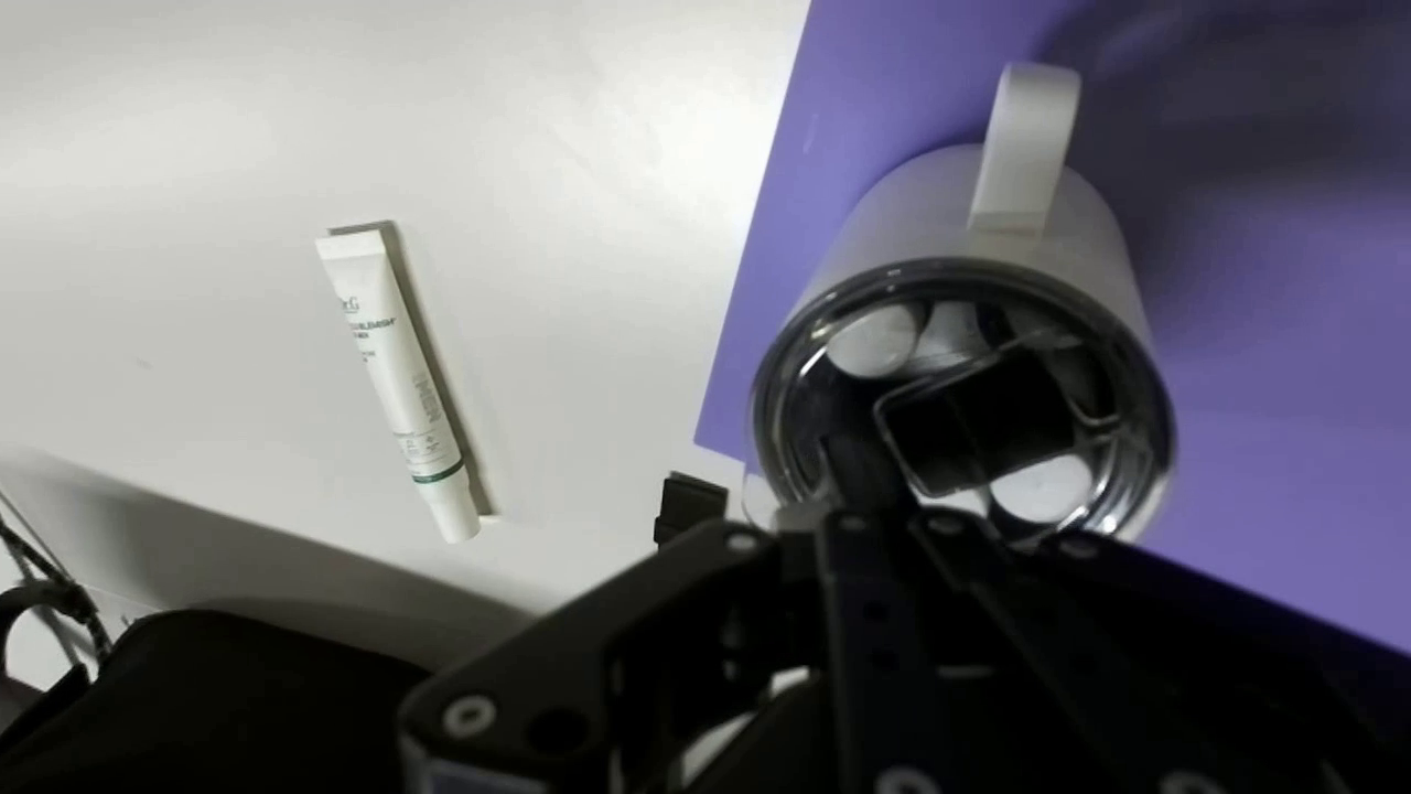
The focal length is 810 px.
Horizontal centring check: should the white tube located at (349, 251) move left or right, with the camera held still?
Right.
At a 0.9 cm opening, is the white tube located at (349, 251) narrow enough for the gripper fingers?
No.
